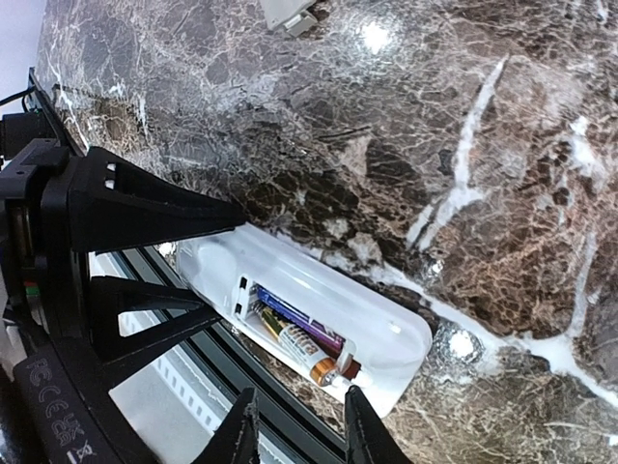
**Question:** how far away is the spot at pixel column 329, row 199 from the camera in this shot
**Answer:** 12.8 cm

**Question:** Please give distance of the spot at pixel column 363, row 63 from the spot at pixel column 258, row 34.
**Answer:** 5.4 cm

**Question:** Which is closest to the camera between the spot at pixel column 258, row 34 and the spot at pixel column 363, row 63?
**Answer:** the spot at pixel column 363, row 63

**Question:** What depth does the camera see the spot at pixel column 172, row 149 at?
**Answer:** 18.0 cm

